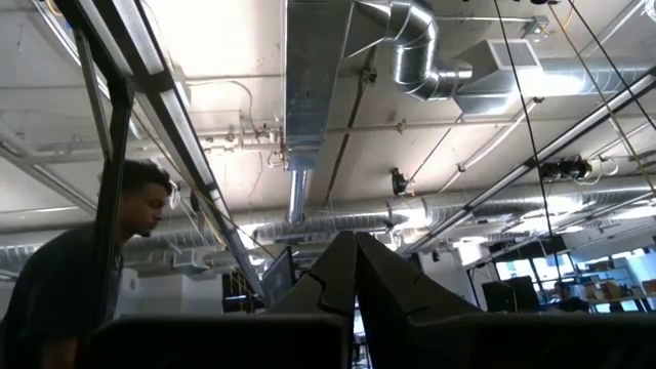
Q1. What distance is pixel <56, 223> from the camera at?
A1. 4.10 m

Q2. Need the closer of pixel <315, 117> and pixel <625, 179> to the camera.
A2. Pixel <315, 117>

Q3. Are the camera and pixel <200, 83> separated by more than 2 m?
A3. Yes

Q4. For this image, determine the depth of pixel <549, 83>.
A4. 2.47 m

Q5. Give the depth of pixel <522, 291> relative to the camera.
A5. 4.27 m

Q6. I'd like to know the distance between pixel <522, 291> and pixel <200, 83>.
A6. 4.46 m

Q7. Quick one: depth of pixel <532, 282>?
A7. 4.31 m

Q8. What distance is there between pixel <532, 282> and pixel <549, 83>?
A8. 2.92 m

